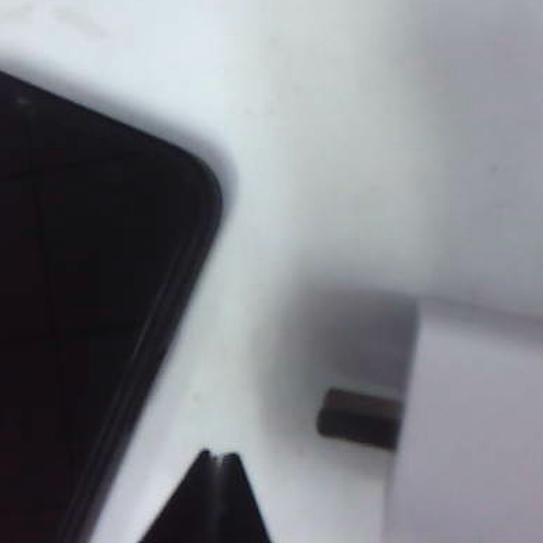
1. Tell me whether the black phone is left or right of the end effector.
left
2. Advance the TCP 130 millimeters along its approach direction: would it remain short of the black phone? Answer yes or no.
no
